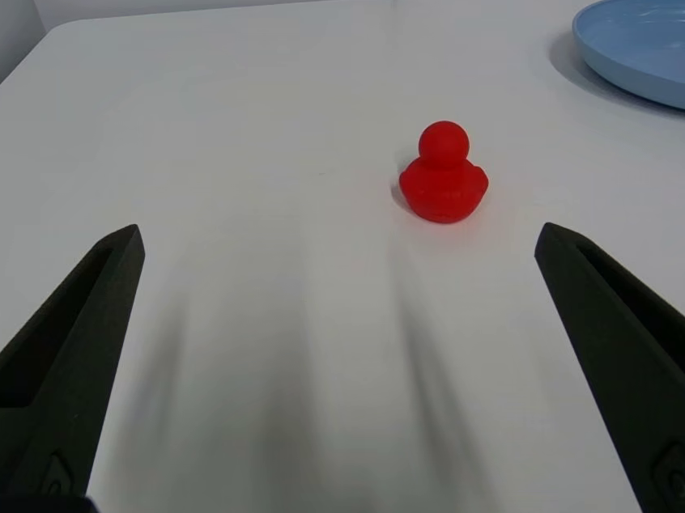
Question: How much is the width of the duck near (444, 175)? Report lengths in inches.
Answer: 1.6in

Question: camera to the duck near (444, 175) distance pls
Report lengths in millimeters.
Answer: 270mm

